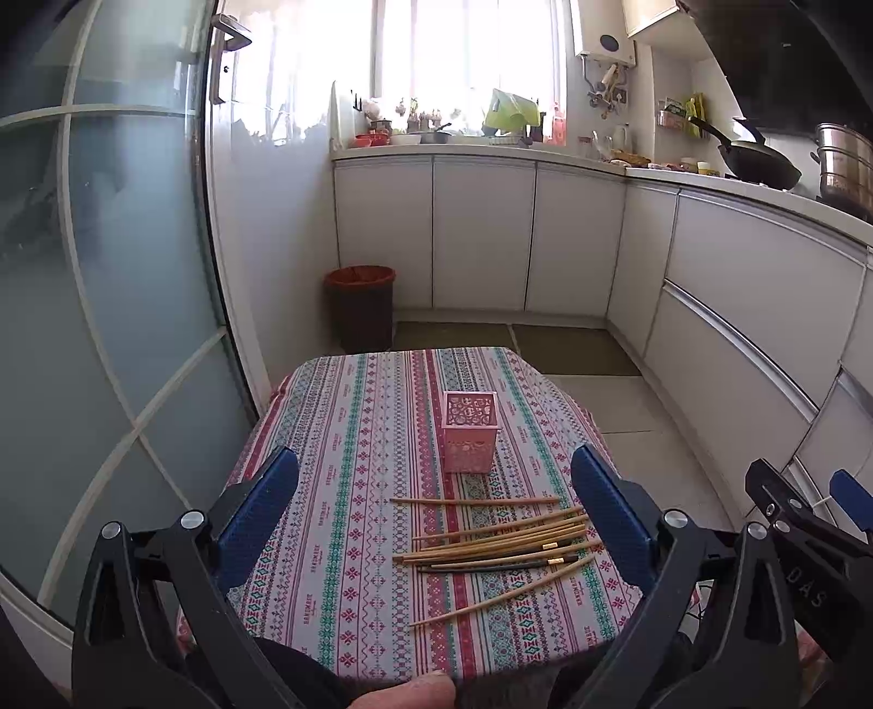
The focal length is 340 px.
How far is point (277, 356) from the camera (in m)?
0.871
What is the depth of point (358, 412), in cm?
60.3
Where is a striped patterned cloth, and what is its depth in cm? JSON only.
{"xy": [326, 592], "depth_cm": 30.7}
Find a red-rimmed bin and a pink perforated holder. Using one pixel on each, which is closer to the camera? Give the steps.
Red-rimmed bin: pixel (359, 291), depth ~ 113.3 cm
Pink perforated holder: pixel (471, 427), depth ~ 42.5 cm
Depths: 42.5 < 113.3
Closer: pink perforated holder
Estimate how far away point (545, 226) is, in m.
1.247
